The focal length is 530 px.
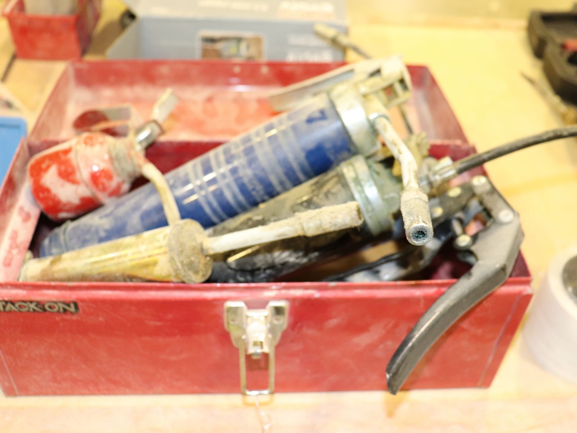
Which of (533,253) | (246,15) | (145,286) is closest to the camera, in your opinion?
(145,286)

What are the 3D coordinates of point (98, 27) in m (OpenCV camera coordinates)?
(-0.37, -0.37, 1.04)

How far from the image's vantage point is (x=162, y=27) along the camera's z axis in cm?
88

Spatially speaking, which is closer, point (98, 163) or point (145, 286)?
point (145, 286)

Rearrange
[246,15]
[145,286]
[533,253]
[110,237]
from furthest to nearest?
[246,15] → [533,253] → [110,237] → [145,286]

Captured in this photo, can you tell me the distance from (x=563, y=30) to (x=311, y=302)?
0.88m

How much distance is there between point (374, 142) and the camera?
1.75ft

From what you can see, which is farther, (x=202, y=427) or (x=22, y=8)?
(x=22, y=8)

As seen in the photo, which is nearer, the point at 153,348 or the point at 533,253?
the point at 153,348

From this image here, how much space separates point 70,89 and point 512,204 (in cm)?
68

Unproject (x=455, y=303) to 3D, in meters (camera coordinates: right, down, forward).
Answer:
(0.14, 0.07, 0.45)

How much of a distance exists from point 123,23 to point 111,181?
1.81 ft

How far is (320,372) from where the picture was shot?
21.5 inches

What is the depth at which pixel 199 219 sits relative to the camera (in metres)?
0.58

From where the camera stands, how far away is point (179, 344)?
0.51 metres

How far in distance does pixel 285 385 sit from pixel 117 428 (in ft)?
0.57

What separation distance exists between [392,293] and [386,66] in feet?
0.84

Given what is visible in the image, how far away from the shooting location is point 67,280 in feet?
1.69

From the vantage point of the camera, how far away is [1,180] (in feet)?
2.18

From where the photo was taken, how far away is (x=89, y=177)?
23.1 inches

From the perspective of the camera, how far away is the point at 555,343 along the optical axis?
572 mm

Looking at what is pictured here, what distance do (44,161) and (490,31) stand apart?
944 millimetres

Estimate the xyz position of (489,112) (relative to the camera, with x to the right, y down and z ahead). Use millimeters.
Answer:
(353, -182, 926)
